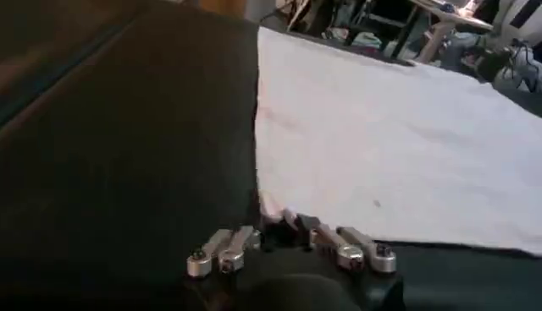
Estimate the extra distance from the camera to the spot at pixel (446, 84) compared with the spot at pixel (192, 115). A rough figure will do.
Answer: 0.27 m.
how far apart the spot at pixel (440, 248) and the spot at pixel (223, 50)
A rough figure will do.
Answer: 0.42 m.
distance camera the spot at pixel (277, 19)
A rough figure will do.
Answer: 3.65 m.
